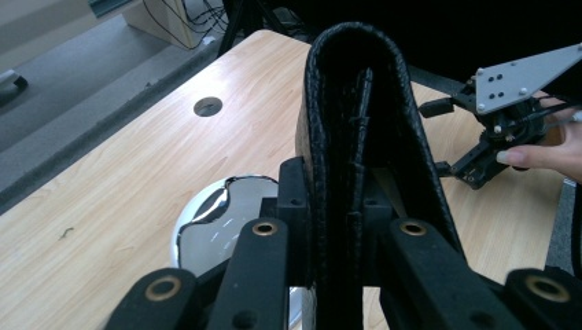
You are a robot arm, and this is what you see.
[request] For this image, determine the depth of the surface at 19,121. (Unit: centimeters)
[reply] 131.8 centimeters, roughly.
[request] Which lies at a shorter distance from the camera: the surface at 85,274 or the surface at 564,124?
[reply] The surface at 564,124 is the nearer one.
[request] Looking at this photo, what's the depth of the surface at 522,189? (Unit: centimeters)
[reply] It's about 39.5 centimeters away.
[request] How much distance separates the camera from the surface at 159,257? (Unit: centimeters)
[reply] Approximately 35.9 centimeters.
